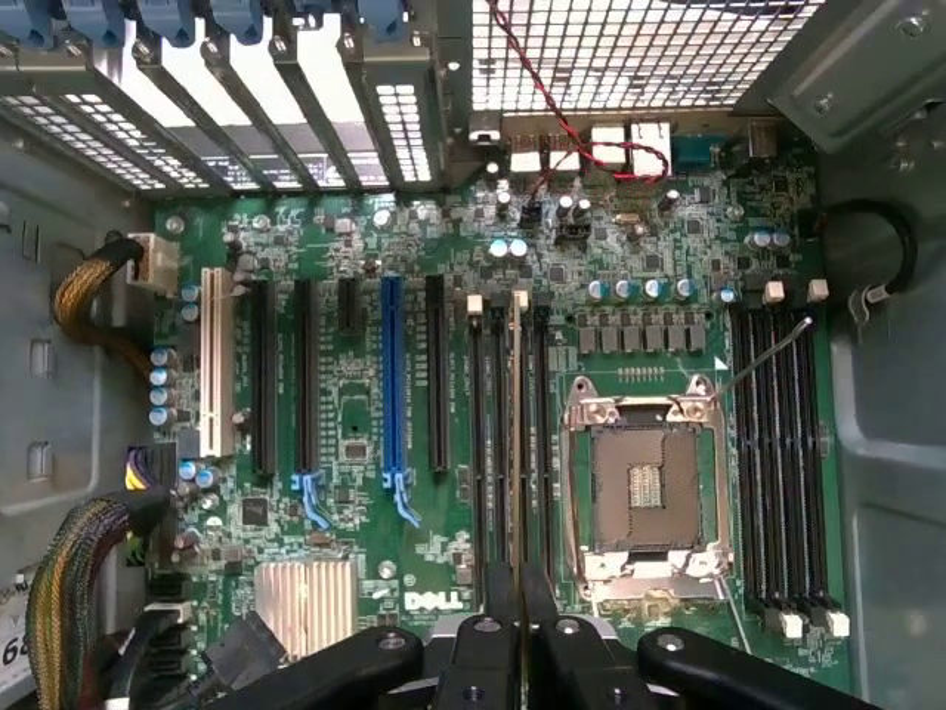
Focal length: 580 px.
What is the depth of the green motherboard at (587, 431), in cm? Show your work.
Physical span ≈ 30.8 cm
Edges: (179, 457), (831, 416)
Apparent span = sqrt((831 - 179)^2 + (457 - 416)^2) = 653 px
Depth = focal length * physical span / apparent span = 580 * 30.8 / 653 = 27.4 cm
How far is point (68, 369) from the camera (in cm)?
22.9
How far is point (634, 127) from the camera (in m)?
0.25
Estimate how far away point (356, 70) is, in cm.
17.8
